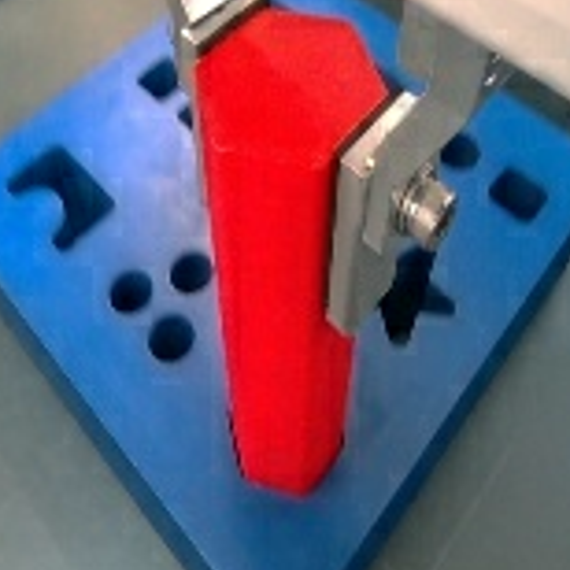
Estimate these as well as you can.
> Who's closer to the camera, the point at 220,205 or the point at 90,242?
The point at 220,205.
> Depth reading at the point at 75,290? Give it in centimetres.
Approx. 24.3 centimeters.
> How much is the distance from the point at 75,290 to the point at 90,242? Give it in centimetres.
Approx. 2.1 centimeters.
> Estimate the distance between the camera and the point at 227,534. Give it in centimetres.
Approx. 19.2 centimeters.
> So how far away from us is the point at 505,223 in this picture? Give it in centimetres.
Approx. 26.3 centimeters.
